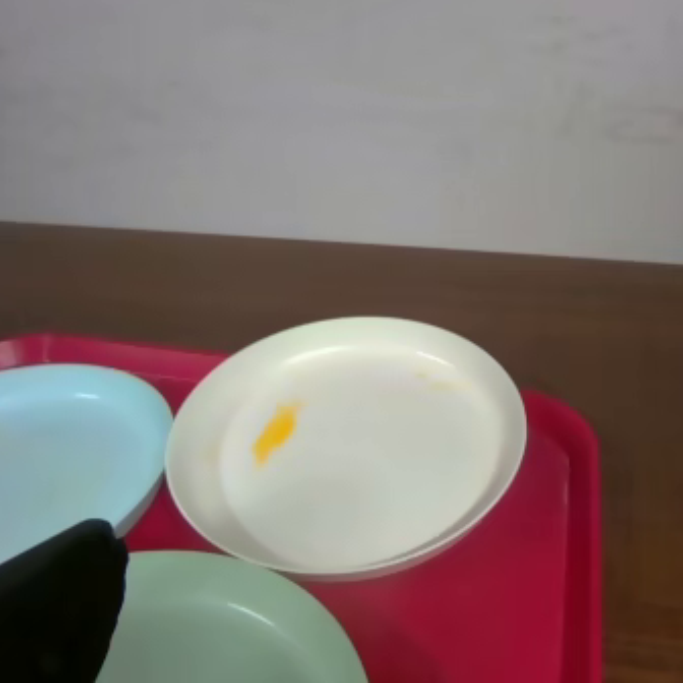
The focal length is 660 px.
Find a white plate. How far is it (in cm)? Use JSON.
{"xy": [346, 440], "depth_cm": 36.8}
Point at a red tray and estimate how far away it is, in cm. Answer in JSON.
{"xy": [482, 618], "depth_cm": 28.0}
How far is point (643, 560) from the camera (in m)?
0.314
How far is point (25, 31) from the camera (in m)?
0.604
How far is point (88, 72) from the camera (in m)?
0.614
